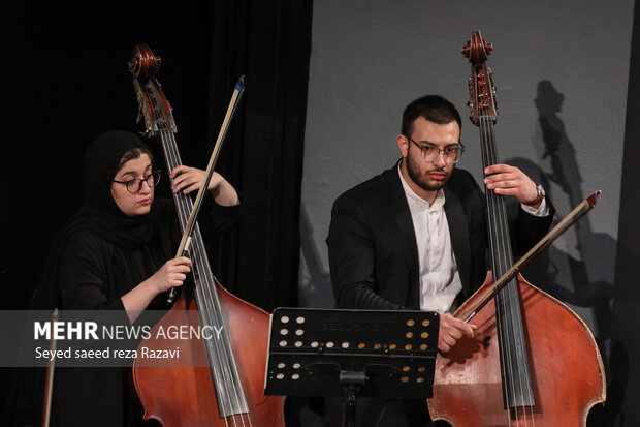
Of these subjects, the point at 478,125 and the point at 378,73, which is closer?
the point at 478,125

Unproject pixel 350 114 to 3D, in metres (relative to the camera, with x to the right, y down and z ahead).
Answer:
(0.12, -0.40, 6.77)

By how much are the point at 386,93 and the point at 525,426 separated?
2445 mm

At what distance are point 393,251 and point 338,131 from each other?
1.44 meters

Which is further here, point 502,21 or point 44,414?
point 502,21

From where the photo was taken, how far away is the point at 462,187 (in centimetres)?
577

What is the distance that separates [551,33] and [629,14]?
0.31 meters

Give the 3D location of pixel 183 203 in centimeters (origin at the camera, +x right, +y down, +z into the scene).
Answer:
(-40, -3, 500)

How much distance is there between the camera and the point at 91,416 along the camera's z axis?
464 cm

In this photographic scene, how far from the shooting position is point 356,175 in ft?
22.2

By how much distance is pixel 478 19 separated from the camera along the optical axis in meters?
6.70

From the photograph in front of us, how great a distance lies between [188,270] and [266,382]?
49cm

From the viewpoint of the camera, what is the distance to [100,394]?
4.70 meters

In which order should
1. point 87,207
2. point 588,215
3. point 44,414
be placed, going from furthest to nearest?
point 588,215, point 87,207, point 44,414

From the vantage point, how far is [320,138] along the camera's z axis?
6.79 meters

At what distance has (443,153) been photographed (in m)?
5.41

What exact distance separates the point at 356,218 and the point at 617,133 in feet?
4.91

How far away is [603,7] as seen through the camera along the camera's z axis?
6.61 m

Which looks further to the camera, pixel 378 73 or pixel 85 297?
pixel 378 73

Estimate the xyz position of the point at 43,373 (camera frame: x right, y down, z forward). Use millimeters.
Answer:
(-791, 458, 4844)

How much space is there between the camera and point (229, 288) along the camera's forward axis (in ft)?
20.7

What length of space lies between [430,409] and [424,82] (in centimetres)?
229

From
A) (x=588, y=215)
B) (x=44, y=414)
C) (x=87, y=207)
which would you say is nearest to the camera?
(x=44, y=414)
